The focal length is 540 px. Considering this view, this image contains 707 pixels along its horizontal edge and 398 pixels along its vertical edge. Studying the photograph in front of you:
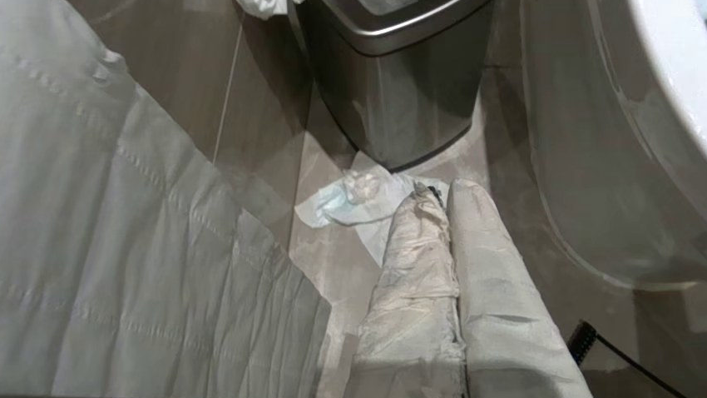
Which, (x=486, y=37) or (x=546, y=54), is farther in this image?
(x=546, y=54)

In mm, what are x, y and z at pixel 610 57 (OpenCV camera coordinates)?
(190, -104, 393)

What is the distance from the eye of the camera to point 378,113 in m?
0.646

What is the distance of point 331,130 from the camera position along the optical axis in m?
0.829

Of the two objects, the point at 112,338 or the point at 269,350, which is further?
the point at 269,350

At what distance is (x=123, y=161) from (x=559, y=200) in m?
0.634

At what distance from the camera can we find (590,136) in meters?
0.603

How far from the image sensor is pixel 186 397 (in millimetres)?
238

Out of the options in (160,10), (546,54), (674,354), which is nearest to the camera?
(160,10)

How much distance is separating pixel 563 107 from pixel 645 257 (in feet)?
0.695

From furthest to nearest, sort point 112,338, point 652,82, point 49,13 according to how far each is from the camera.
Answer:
point 652,82 → point 112,338 → point 49,13

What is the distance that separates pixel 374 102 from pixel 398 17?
12.6cm

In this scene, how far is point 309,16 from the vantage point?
1.888 feet

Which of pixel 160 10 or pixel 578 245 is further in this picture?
pixel 578 245

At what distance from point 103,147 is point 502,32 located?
811 mm

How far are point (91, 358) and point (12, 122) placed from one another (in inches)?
2.95

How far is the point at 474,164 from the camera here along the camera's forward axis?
78.6 centimetres

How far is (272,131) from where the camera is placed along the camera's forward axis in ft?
2.223

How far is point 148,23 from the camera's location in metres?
0.391

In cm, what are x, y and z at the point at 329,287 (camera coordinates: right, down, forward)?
(-3.2, 12.1, 73.7)

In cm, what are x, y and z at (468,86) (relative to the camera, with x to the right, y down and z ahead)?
(14.3, -13.9, 67.6)

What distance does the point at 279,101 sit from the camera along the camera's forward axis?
2.282 ft

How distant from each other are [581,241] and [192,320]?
1.925 ft
